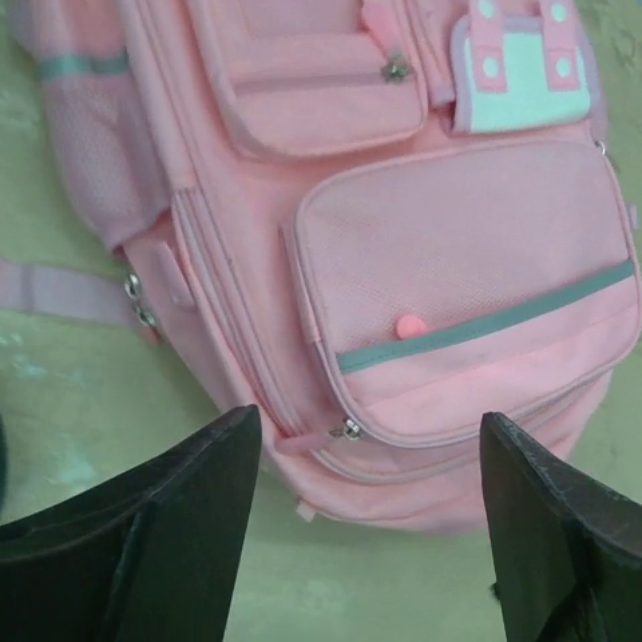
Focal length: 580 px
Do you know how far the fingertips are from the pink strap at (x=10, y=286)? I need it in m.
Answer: 0.263 metres.
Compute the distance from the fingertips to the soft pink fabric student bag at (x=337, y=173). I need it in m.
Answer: That's about 0.179 metres.
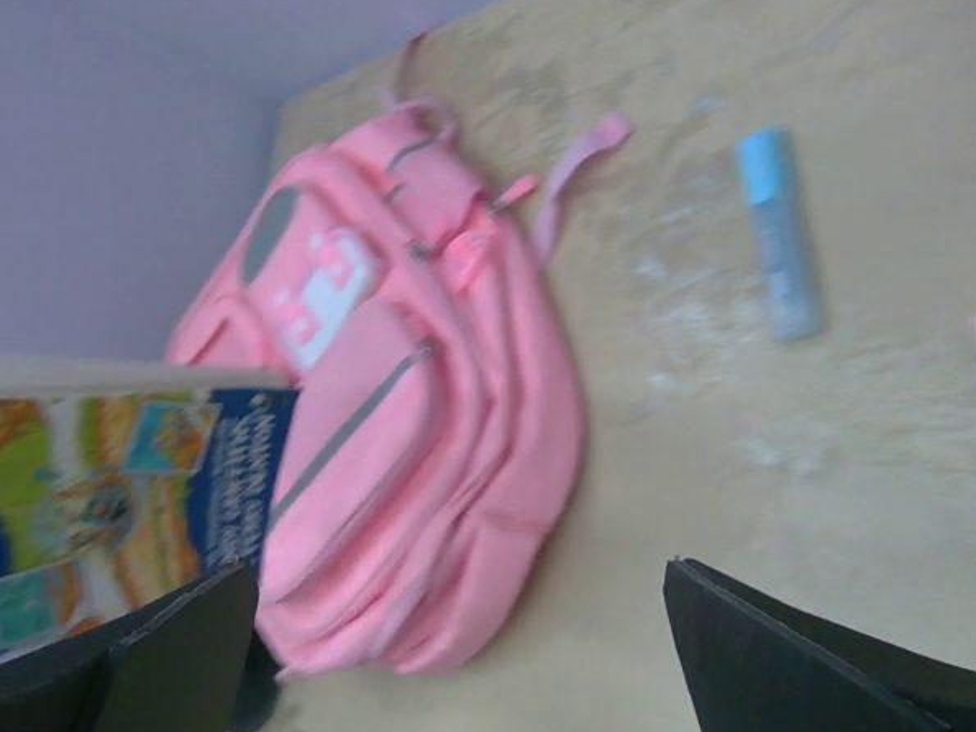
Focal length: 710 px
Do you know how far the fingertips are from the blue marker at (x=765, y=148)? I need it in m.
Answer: 0.324 metres.
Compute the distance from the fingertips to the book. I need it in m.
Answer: That's about 0.239 metres.
